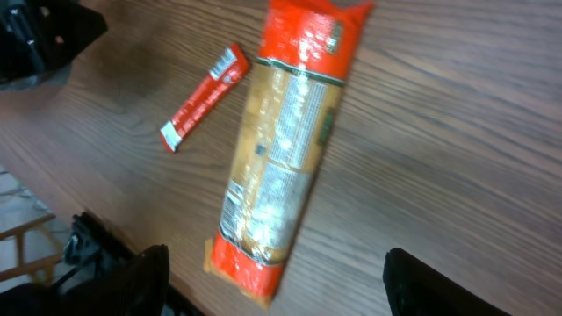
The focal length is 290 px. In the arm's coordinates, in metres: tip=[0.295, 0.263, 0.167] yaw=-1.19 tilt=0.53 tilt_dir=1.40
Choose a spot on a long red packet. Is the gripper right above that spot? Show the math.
Long red packet: at (231, 68)
Spot straight below the gripper: (368, 168)
Error right in the image ≈ -0.139 m
Error up in the image ≈ 0.091 m
Image right, in the arm's axes = (cos(yaw), sin(yaw)) = (cos(-1.19), sin(-1.19)) = (0.372, -0.928)
Image up, in the arm's axes = (-sin(yaw), cos(yaw)) = (0.928, 0.372)
Move = error right × image right + error up × image up = -0.139 × (0.372, -0.928) + 0.091 × (0.928, 0.372) = (0.033, 0.163) m
New position = tip + move = (0.295, 0.263) + (0.033, 0.163) = (0.328, 0.426) m
Length of the move = √(0.033² + 0.163²) = 0.166 m
Lined up (within 0.02 m)? 0.166 ≥ 0.02, so no
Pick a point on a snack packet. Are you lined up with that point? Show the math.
Snack packet: at (313, 30)
Spot straight below the gripper: (368, 168)
Error right in the image ≈ -0.042 m
Error up in the image ≈ 0.111 m
Image right, in the arm's axes = (cos(yaw), sin(yaw)) = (cos(-1.19), sin(-1.19)) = (0.372, -0.928)
Image up, in the arm's axes = (-sin(yaw), cos(yaw)) = (0.928, 0.372)
Move = error right × image right + error up × image up = -0.042 × (0.372, -0.928) + 0.111 × (0.928, 0.372) = (0.087, 0.080) m
New position = tip + move = (0.295, 0.263) + (0.087, 0.080) = (0.382, 0.343) m
Length of the move = √(0.087² + 0.080²) = 0.118 m
Lined up (within 0.02 m)? 0.118 ≥ 0.02, so no
